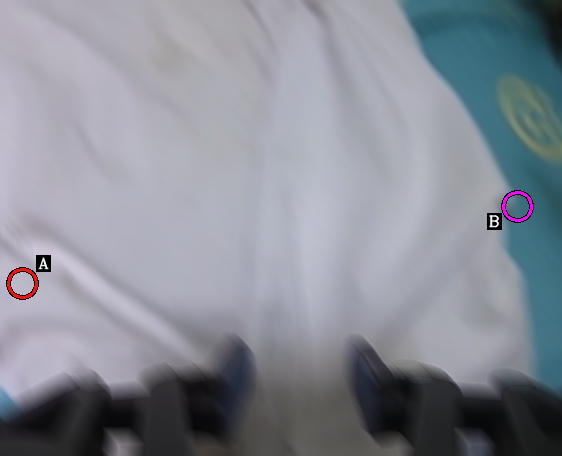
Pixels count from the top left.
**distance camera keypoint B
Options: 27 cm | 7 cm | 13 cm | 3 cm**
27 cm

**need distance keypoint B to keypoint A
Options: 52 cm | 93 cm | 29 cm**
29 cm

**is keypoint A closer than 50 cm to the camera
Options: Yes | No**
Yes

